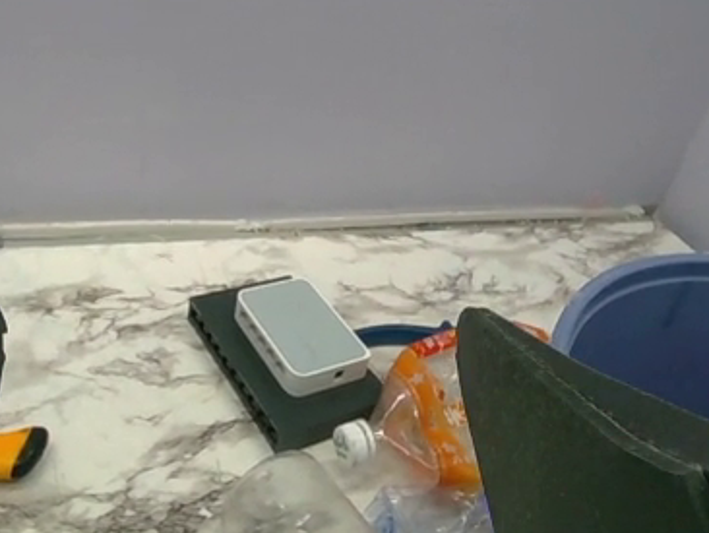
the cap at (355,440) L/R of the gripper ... right
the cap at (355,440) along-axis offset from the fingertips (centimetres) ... 14
